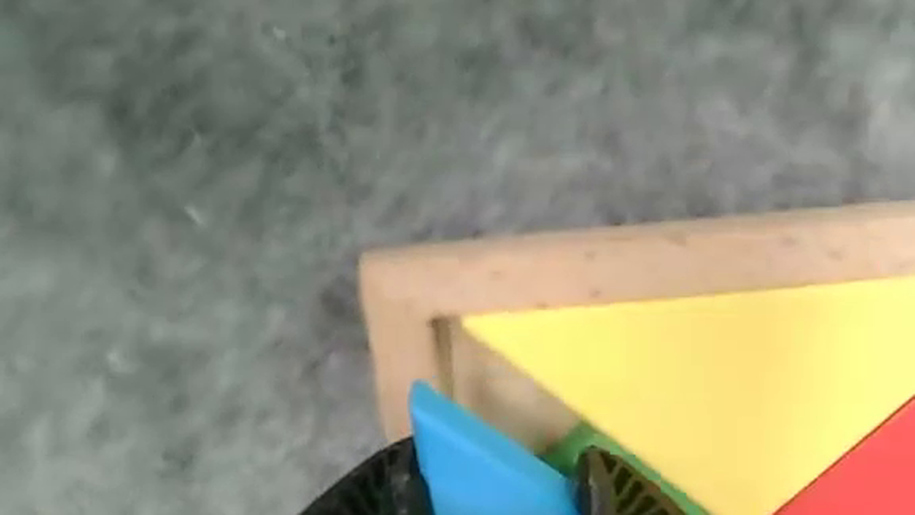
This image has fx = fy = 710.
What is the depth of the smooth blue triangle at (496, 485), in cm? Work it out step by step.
Actual span ≈ 2.1 cm
Edge pixels: (431, 497), (559, 474)
Span in pixels = √((559 - 431)² + (497 - 474)²) = 130 px
Distance from the camera = focal length · actual span / span in pixels = 710 · 2.1 / 130 = 11.5 cm
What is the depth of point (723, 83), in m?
0.109
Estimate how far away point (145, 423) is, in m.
0.126
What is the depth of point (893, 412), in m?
0.125
